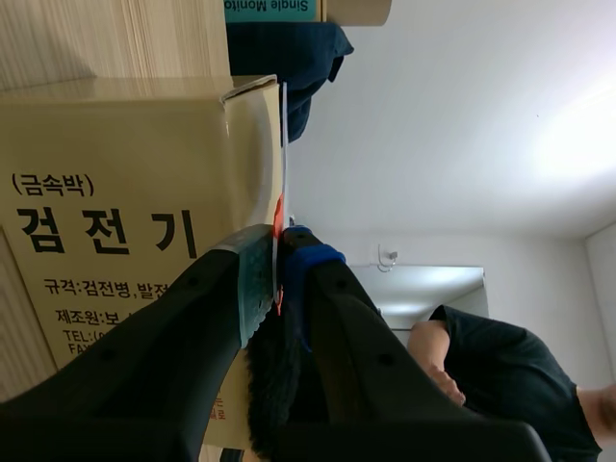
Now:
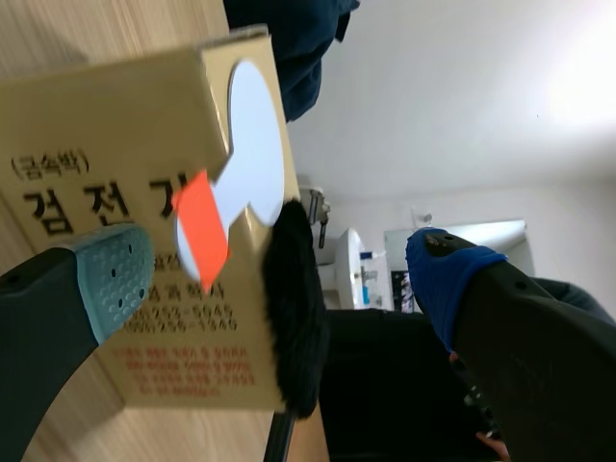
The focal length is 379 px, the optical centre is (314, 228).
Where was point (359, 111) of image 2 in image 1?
[339, 145]
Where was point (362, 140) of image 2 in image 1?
[339, 173]
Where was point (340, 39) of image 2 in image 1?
[331, 81]
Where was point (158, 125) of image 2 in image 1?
[171, 163]
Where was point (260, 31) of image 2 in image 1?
[271, 78]
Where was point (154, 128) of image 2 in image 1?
[167, 165]
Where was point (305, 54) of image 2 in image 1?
[298, 90]
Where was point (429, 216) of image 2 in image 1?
[395, 253]
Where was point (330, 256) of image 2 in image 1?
hidden
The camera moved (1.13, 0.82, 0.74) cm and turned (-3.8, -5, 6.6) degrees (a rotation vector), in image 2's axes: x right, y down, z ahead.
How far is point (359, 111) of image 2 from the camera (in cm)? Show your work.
Match in image 1: (339, 145)
Lens distortion: small
With the camera's turn undone = (339, 145) rotated by (3.8, 5, -6.6) degrees = (362, 113)
Shift in x = 362 − 359 = 3 px, too small to triangulate
Depth by eye ≈ 157.9 cm
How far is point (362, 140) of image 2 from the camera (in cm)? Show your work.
Match in image 1: (339, 173)
Lens distortion: small
With the camera's turn undone = (339, 173) rotated by (3.8, 5, -6.6) degrees = (365, 142)
Shift in x = 365 − 362 = 3 px, too small to triangulate
Depth by eye ≈ 181.3 cm
